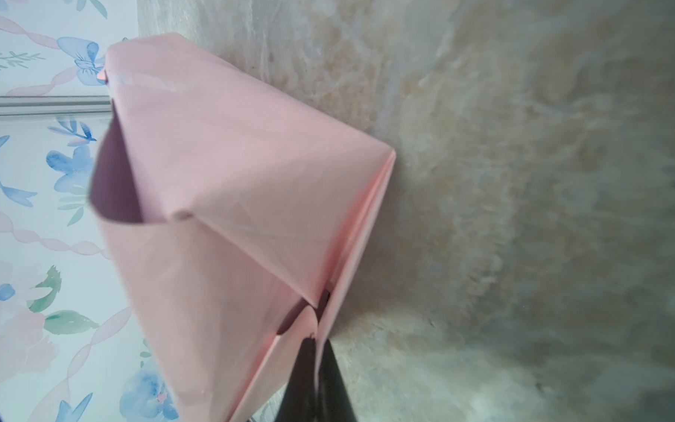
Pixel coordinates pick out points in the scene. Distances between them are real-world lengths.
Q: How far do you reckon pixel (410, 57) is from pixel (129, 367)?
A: Estimated: 77.6 cm.
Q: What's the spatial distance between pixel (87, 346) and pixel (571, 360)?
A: Straight line: 77.8 cm.
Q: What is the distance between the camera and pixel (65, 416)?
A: I'd say 46.4 cm.
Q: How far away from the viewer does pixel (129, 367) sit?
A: Close to 53.9 cm.
